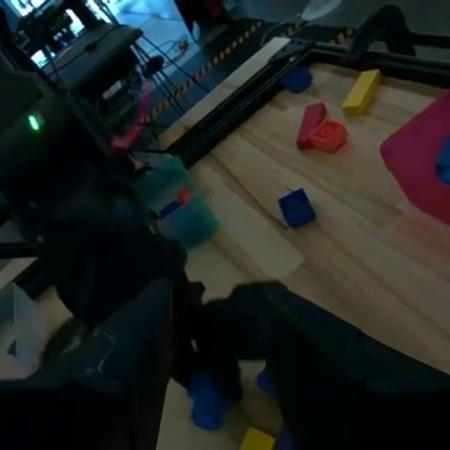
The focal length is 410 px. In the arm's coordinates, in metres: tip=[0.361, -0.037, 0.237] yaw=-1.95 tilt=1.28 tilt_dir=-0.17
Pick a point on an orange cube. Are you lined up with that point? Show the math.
Orange cube: pixel (329, 136)
Where the gripper would land if it went straight down: below the image
Gap right in the image ≈ 0.051 m
Gap up in the image ≈ 0.370 m
Image right, in the arm's axes = (cos(yaw), sin(yaw)) = (cos(-1.95), sin(-1.95)) = (-0.370, -0.929)
Image up, in the arm's axes = (-sin(yaw), cos(yaw)) = (0.929, -0.370)
Move = gap right * image right + gap up * image up = 0.051 * (-0.370, -0.929) + 0.370 * (0.929, -0.370) = (0.325, -0.184) m
Goal = tip + move = (0.361, -0.037) + (0.325, -0.184) = (0.686, -0.221) m
Distance to move = sqrt(0.325^2 + (-0.184)^2) = 0.373 m
Lined up (within 0.02 m)? 0.373 >= 0.02, so no
